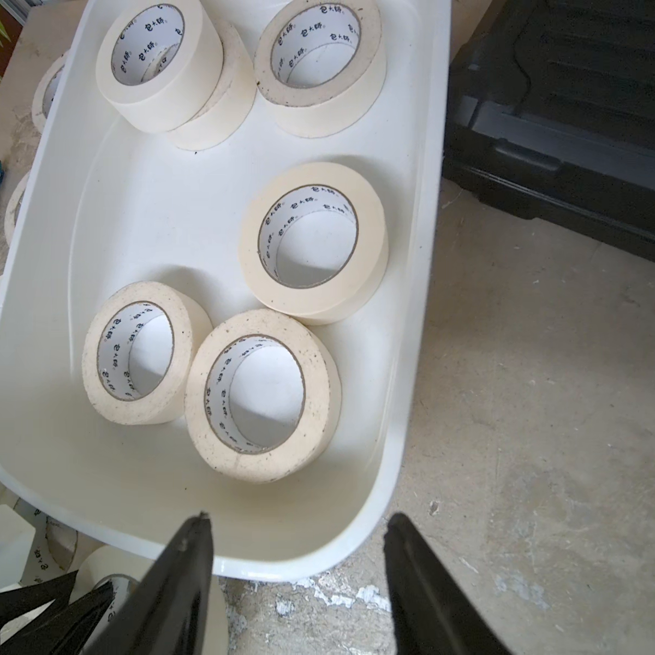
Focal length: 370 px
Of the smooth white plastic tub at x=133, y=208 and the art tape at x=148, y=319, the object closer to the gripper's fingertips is the art tape.
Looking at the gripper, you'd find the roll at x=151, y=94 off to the left in this shot.
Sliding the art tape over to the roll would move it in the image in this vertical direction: up.
